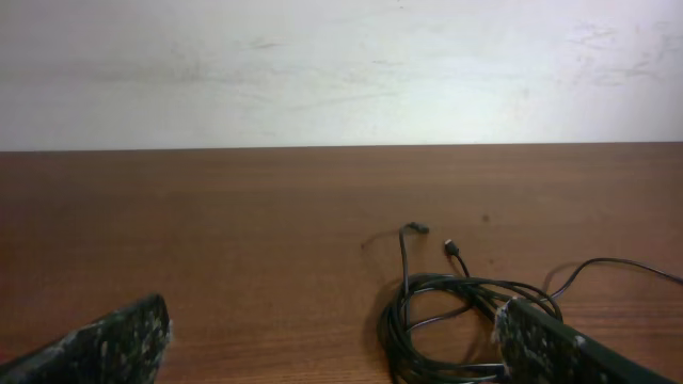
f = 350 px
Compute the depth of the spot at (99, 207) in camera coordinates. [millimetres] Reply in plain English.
The depth of the spot at (99, 207) is 445 millimetres.
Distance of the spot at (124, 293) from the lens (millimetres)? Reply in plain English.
The z-distance from the camera to the spot at (124, 293) is 322 millimetres.
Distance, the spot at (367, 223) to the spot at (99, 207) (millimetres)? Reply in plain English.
Straight-line distance, the spot at (367, 223) to the spot at (99, 207): 346 millimetres.
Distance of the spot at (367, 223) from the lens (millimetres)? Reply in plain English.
In this image, the depth of the spot at (367, 223) is roughly 429 millimetres.
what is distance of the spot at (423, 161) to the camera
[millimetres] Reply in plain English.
From the viewpoint of this photo, the spot at (423, 161) is 586 millimetres away.
